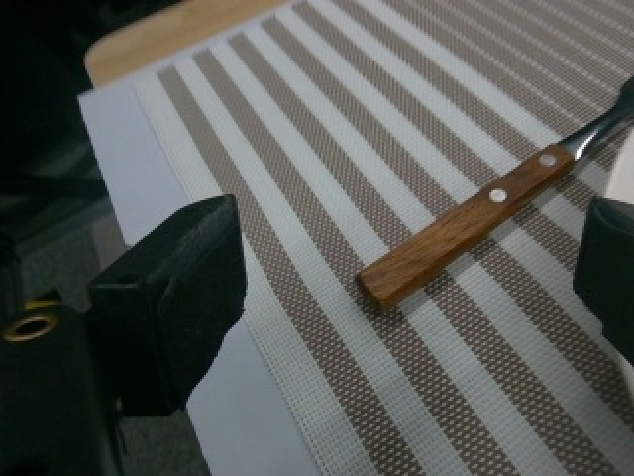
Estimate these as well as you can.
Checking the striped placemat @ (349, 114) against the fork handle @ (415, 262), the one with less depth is the fork handle.
